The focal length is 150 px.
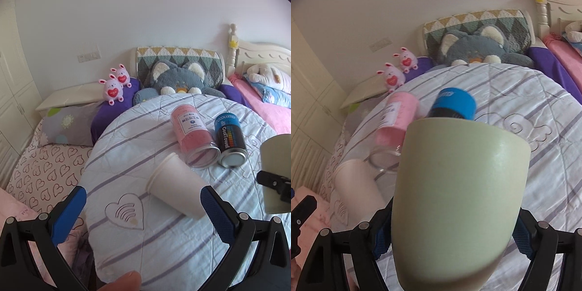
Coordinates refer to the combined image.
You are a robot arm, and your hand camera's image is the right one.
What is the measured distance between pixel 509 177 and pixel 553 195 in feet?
0.402

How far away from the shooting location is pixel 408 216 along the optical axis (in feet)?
0.218

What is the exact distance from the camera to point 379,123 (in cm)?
22.3

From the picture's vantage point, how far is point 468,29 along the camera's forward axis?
2.254ft

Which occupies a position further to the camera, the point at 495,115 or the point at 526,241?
the point at 495,115

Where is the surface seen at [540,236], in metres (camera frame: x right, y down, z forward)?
(0.054, 0.048, 0.055)

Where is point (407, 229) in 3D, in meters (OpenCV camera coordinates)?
(-0.016, 0.041, 0.065)

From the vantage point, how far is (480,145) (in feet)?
0.203

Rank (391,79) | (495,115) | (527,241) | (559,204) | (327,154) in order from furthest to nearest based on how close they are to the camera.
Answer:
(327,154) → (391,79) → (495,115) → (559,204) → (527,241)

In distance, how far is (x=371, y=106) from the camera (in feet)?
3.357

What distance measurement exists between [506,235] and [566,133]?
0.621 feet

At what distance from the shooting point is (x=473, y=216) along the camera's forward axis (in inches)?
2.32

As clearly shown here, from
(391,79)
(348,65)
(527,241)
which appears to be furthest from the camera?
(348,65)

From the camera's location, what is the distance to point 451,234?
0.058 meters

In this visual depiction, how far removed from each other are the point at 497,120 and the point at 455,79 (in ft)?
0.546

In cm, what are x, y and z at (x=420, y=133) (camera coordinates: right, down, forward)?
(-0.8, -0.6, 7.1)

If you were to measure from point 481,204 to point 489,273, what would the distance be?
0.052 m

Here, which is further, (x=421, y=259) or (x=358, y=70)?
(x=358, y=70)

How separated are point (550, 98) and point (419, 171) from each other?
0.265 meters

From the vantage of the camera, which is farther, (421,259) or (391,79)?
(391,79)

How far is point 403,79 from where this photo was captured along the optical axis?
715 mm

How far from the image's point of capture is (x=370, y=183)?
0.640ft

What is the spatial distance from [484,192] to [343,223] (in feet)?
0.926
